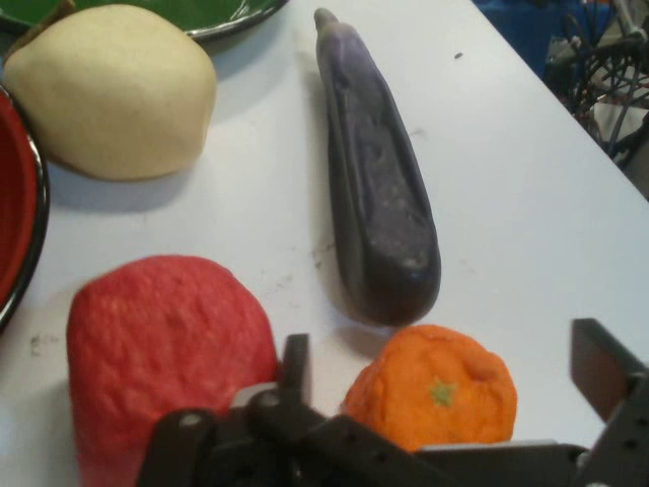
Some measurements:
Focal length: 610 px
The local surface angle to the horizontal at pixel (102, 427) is 47°.
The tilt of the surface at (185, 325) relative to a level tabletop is 2°.
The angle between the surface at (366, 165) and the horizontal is 3°.
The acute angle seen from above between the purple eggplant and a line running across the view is 85°.
